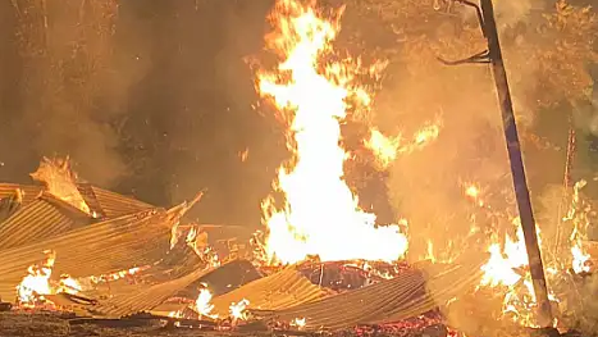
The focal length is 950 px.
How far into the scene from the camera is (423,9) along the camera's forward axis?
23.0 meters

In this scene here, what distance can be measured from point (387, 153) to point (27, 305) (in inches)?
413

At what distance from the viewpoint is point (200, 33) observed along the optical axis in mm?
35783

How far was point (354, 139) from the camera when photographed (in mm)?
23566

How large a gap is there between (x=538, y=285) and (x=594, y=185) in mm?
14916

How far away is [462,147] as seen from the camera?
23.4m

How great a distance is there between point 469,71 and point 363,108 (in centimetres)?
297

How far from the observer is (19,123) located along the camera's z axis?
2789 cm

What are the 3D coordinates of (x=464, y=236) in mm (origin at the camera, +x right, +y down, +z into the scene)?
(3896, 1596, 21983)

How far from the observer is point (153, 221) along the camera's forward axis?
17265 millimetres

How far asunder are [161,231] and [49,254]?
2098 mm

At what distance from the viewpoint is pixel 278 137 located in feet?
102

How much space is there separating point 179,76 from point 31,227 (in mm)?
18938

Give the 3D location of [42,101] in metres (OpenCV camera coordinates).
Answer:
(-7.27, -1.88, 28.27)

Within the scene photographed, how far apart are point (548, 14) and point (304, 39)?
21.5ft

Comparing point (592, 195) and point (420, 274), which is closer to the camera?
point (420, 274)

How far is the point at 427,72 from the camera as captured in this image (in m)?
23.1

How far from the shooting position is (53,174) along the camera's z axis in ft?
57.4

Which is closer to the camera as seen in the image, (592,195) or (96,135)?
(592,195)

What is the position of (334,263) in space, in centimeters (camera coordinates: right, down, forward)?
(63, 162, 1617)

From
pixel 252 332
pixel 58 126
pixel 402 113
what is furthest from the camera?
pixel 58 126

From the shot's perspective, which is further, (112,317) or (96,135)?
(96,135)

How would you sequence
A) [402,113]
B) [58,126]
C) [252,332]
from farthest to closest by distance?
[58,126]
[402,113]
[252,332]
